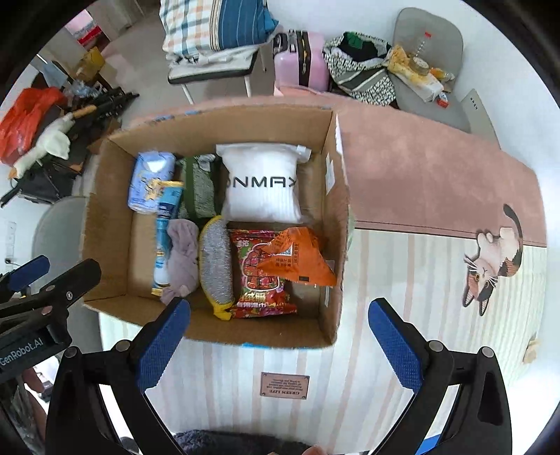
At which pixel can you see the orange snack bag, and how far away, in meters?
(298, 259), 0.190 meters

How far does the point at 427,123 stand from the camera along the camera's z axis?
0.307 meters

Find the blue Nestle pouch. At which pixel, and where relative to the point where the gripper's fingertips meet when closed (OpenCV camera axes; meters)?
[163, 238], offset (-0.158, -0.035, 0.143)

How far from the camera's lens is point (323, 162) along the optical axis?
0.279 meters

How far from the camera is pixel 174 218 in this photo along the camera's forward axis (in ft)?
0.911

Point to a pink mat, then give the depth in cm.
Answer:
(431,182), 29.5 cm

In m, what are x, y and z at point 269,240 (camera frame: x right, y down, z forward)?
(-0.009, 0.004, 0.272)

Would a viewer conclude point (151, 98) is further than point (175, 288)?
Yes

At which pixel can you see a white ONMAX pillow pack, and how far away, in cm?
[263, 186], 24.6 cm

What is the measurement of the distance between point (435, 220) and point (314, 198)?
213 millimetres

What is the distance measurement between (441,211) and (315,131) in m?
0.253

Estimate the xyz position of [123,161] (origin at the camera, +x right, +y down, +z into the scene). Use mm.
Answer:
(-254, -125, 275)

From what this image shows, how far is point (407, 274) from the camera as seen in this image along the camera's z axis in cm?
28.3

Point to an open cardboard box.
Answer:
(109, 217)

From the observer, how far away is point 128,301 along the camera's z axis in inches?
10.17

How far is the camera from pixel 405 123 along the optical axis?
0.310 meters

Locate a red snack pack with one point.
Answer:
[259, 277]

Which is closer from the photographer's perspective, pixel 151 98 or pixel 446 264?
pixel 446 264

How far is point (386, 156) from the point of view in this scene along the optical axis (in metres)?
0.305

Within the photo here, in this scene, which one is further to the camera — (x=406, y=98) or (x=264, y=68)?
(x=264, y=68)

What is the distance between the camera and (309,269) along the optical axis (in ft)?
0.626

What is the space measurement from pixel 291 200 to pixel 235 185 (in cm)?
6.8

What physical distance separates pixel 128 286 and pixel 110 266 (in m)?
0.052
